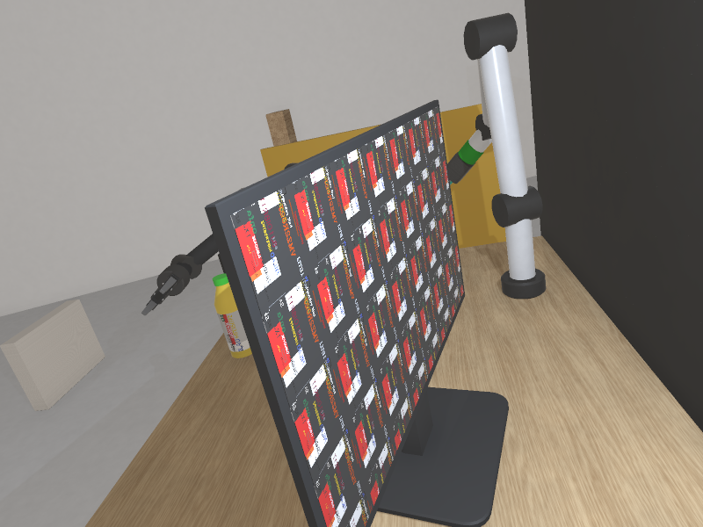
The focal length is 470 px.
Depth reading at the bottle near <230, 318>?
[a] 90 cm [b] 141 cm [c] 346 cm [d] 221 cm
a
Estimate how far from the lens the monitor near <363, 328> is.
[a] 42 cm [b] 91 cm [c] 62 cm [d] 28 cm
a
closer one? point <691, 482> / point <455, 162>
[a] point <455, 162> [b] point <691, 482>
b
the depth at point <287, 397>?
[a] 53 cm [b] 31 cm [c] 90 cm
b
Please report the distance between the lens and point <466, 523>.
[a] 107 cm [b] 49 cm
b
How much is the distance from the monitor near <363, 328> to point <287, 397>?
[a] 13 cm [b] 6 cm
a
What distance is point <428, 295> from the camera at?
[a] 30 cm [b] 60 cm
b
